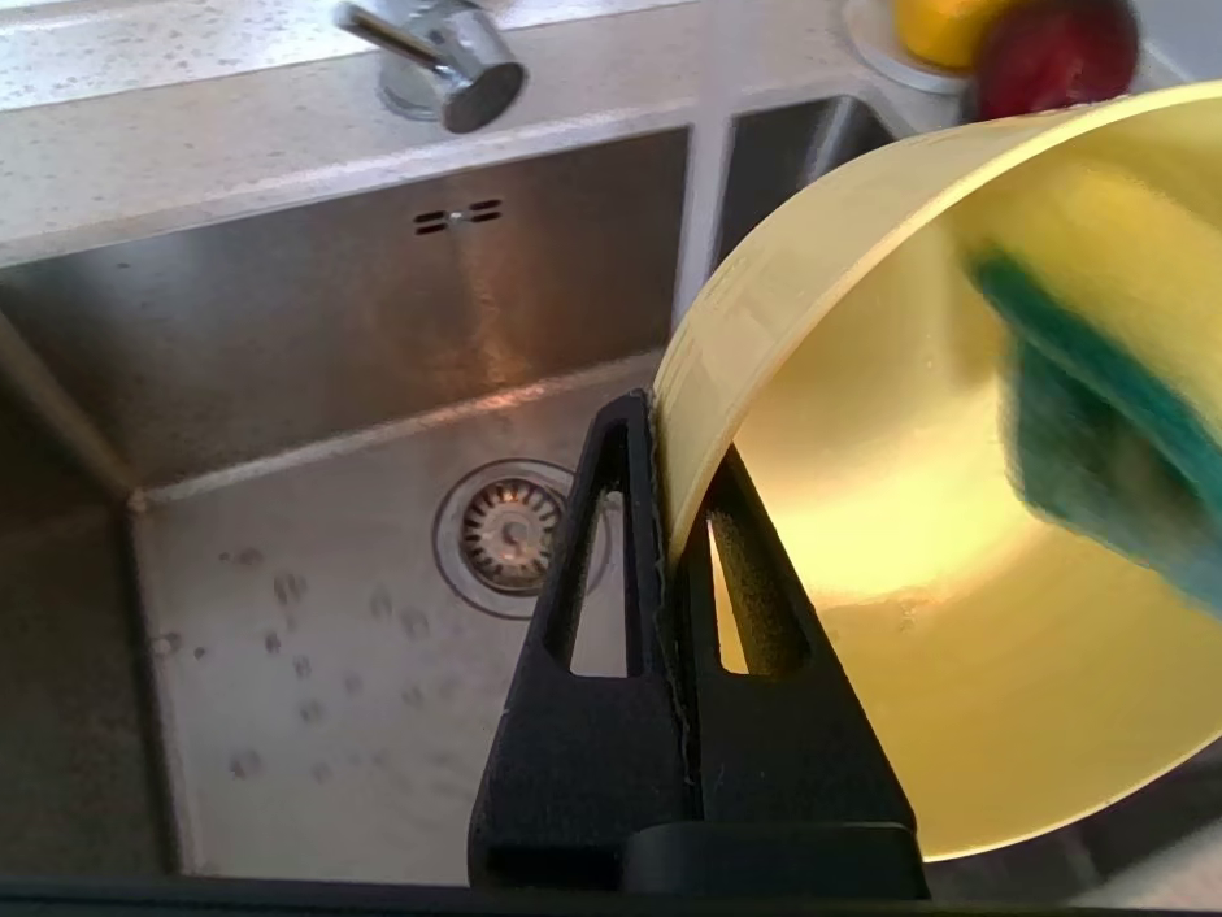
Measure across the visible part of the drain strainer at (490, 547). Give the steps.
True size: about 10.0 cm
Opposite edges: (475, 605), (514, 460)
Apparent size = sqrt((514 - 475)^2 + (605 - 460)^2) = 150 px
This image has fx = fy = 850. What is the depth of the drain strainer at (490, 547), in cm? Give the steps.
Depth = focal length * true size / apparent size = 850 * 10.0 / 150 = 56.7 cm
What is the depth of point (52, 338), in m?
0.413
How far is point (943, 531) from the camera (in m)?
0.189
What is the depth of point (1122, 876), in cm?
28.5
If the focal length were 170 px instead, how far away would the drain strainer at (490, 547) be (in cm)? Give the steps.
Depth = focal length * true size / apparent size = 170 * 10.0 / 150 = 11.3 cm
